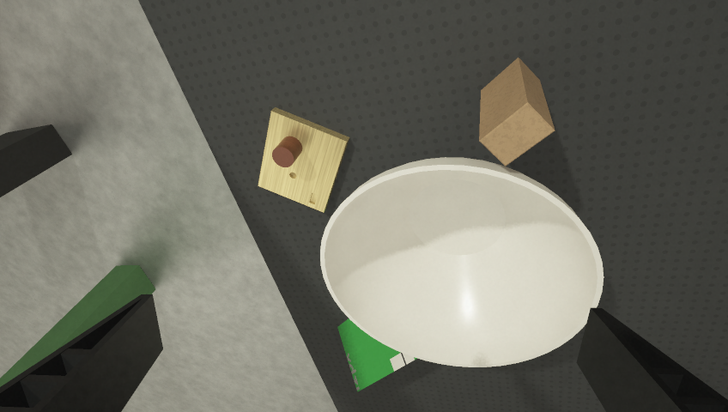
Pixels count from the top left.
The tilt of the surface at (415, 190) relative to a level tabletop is 42°.
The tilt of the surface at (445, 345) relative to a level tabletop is 67°.
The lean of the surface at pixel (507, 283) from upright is 41°.
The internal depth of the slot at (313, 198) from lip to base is 3 mm.
